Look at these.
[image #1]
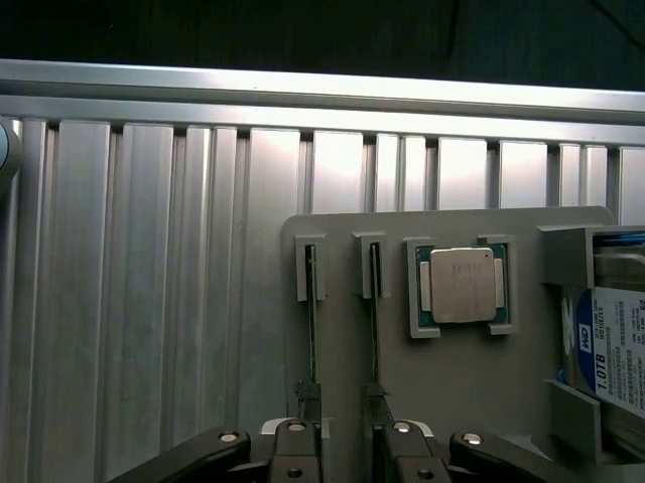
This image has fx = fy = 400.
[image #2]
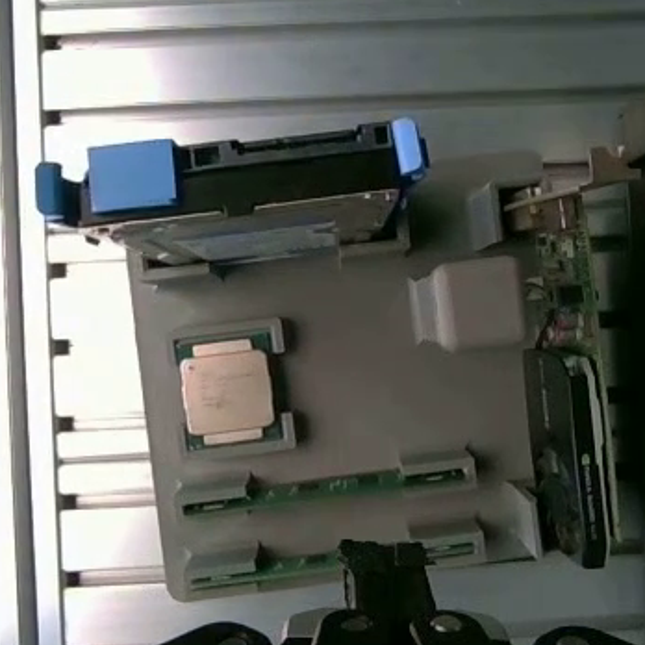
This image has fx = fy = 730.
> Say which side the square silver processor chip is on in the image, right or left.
left
